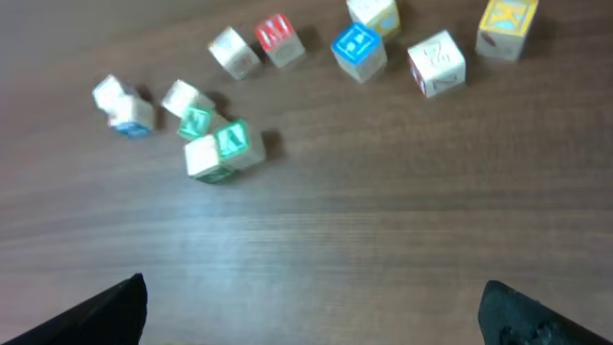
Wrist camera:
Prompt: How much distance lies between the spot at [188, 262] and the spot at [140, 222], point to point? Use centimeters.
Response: 7.4

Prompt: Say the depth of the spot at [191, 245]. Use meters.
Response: 0.314

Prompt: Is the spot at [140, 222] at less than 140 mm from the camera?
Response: No.

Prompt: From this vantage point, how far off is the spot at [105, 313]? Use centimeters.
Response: 7.8

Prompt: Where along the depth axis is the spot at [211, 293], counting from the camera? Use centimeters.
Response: 29.3

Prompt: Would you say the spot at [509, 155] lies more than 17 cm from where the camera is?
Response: Yes.

